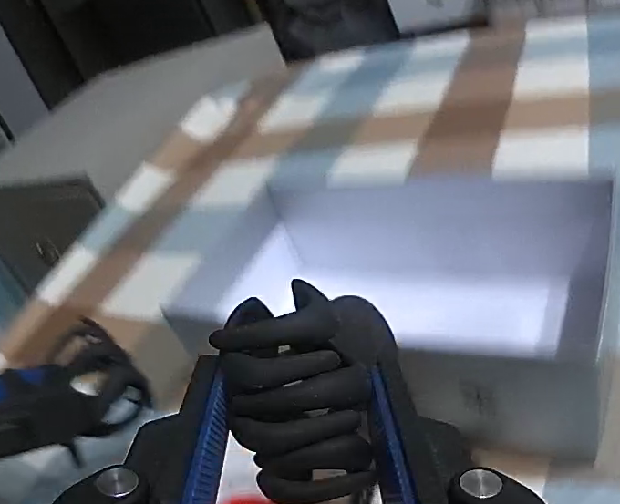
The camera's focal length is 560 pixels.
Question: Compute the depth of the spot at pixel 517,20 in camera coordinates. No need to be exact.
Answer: Looks like 1.32 m.

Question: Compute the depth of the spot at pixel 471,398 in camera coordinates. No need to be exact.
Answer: Looks like 0.18 m.

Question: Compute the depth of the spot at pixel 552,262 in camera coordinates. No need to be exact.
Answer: Looks like 0.25 m.

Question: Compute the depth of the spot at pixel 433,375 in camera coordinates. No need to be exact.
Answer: Looks like 0.18 m.

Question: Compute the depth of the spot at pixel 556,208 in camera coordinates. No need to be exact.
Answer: Looks like 0.23 m.

